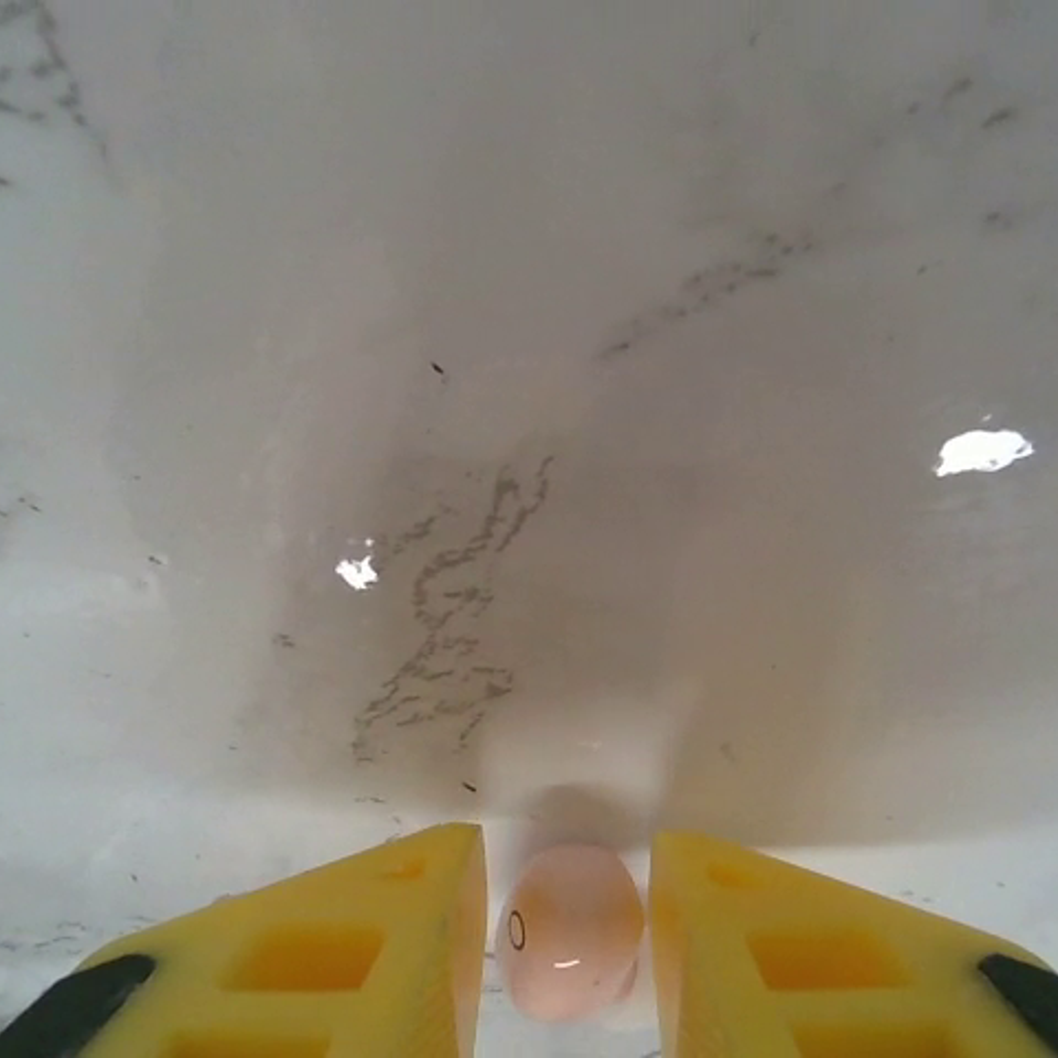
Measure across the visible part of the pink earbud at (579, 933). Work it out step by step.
True size: about 1.5 cm
Edges: (505, 929), (641, 937)
Size in the image = sqrt((641 - 505)^2 + (937 - 929)^2) = 136 px
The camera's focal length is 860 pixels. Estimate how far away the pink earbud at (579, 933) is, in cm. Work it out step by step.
Depth = focal length * true size / size in the image = 860 * 1.5 / 136 = 9.5 cm
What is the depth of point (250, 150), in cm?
6.5
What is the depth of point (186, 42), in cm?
6.1
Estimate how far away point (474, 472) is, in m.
0.077
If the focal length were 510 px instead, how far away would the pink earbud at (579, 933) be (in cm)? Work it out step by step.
Depth = focal length * true size / size in the image = 510 * 1.5 / 136 = 5.6 cm
